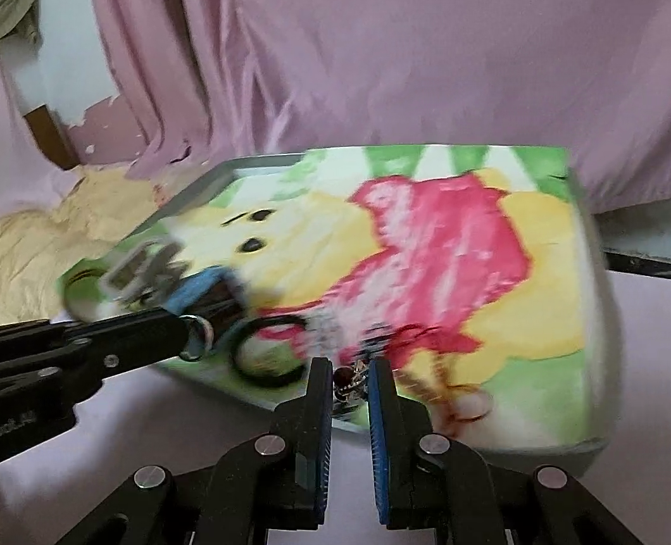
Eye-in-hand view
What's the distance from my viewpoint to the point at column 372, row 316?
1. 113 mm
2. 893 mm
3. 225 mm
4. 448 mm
3.
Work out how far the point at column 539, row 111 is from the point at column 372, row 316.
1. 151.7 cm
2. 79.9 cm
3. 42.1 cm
2.
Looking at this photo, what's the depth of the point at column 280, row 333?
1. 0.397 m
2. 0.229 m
2.
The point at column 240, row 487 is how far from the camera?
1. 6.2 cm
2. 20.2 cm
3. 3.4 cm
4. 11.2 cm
1.
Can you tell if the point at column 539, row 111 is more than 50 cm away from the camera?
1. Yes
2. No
1.
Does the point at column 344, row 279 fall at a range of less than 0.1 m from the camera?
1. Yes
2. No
2.
